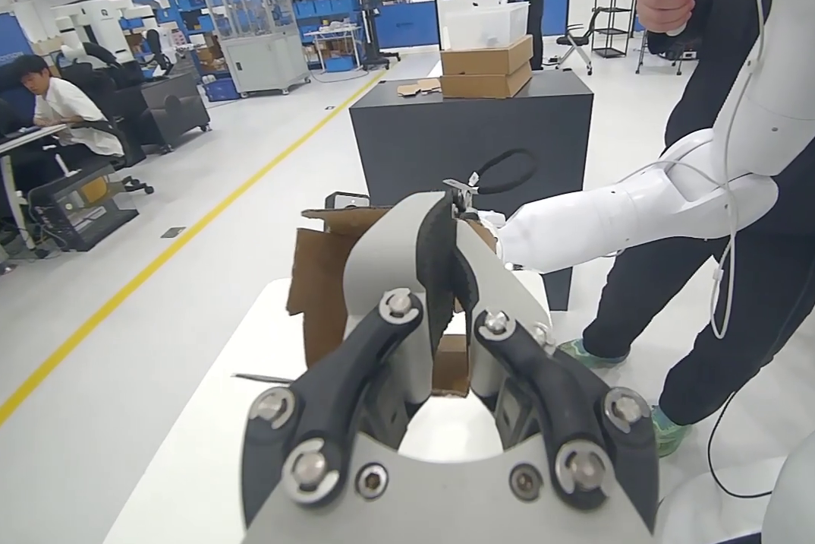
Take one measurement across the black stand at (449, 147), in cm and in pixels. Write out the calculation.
Physical size: about 71.1 cm
Edges: (359, 154), (588, 138)
Size in pixels = sqrt((588 - 359)^2 + (154 - 138)^2) = 230 px
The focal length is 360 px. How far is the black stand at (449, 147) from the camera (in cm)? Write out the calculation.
Distance from the camera = focal length * physical size / size in pixels = 360 * 71.1 / 230 = 111.3 cm
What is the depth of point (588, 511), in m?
0.055
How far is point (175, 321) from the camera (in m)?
1.621
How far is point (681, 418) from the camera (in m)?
1.006
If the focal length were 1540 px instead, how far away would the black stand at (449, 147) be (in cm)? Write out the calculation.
Distance from the camera = focal length * physical size / size in pixels = 1540 * 71.1 / 230 = 476.1 cm
